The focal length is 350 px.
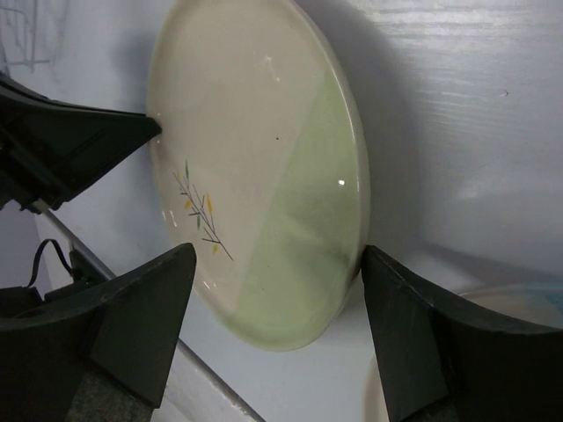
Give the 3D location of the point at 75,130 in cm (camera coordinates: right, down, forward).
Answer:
(-14.5, -5.3, 23.3)

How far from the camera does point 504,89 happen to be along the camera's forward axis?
0.12 m

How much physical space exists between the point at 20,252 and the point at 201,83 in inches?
27.11

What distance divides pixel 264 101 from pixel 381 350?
0.426 ft

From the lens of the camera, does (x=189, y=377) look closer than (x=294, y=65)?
No

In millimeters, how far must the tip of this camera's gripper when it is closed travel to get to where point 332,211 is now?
36

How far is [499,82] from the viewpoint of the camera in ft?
0.38

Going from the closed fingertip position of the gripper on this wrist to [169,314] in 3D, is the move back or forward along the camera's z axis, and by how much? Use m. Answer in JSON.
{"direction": "back", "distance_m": 0.031}

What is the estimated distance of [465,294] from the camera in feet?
0.47

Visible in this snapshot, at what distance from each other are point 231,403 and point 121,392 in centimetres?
27.4

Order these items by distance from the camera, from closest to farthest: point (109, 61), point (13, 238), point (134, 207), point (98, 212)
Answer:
point (109, 61) < point (134, 207) < point (98, 212) < point (13, 238)

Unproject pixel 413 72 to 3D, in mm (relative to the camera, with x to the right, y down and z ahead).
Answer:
(48, -53, 134)

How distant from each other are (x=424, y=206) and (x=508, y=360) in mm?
102

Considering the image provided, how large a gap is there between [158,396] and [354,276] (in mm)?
92

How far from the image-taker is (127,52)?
27.7 cm

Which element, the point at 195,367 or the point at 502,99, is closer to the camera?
the point at 502,99

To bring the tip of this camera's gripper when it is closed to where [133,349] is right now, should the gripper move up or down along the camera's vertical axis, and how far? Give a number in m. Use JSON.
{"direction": "down", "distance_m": 0.019}

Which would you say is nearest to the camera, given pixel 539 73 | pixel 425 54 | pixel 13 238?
pixel 539 73

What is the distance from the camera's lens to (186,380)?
38.6 cm

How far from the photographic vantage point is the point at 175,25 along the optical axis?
0.685 ft

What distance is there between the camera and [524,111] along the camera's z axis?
4.46 inches

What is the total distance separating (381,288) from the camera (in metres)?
0.12

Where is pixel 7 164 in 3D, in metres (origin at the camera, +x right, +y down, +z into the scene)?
(-0.184, -0.029, 0.223)

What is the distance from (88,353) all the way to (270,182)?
0.13 m

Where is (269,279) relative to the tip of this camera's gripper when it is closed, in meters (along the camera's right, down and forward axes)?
(-0.006, 0.025, 0.063)

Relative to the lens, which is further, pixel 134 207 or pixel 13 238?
pixel 13 238

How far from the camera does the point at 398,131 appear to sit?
0.474 feet
